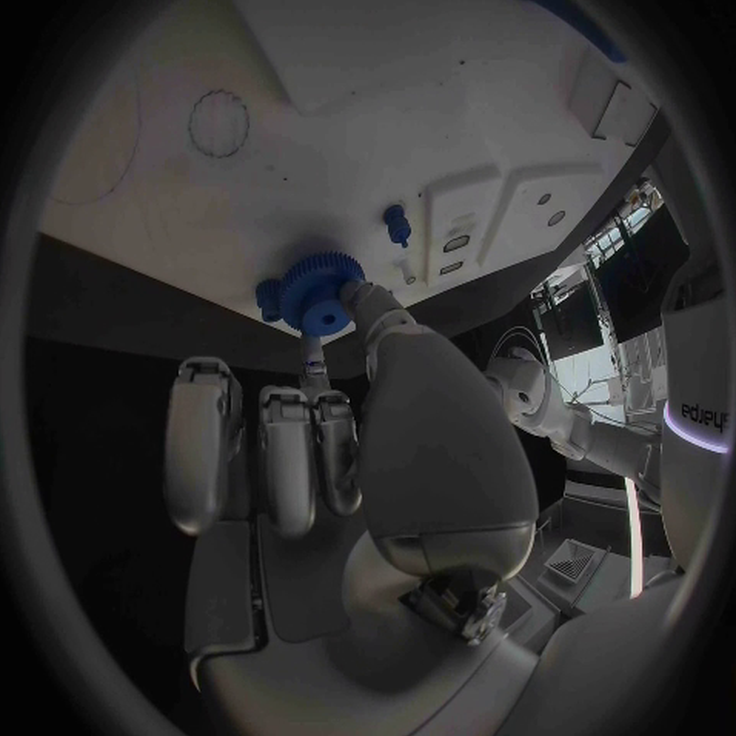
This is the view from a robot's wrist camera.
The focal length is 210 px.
The image puts the spot at (296,211) at a depth of 94 mm.
The distance from the camera to the spot at (475,222) is 134 mm.
In camera coordinates, the spot at (498,244) has a depth of 174 mm.
The spot at (475,222) and the spot at (336,245) are 108 mm apart.
From the viewpoint of this photo, the spot at (336,245) is 130 mm away.
The spot at (301,225) appears at a camera distance of 104 mm.
The depth of the spot at (374,176) is 90 mm.
